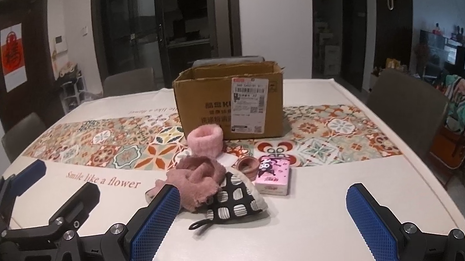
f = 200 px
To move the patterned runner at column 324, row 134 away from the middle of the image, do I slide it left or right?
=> right
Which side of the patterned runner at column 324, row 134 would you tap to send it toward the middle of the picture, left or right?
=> right
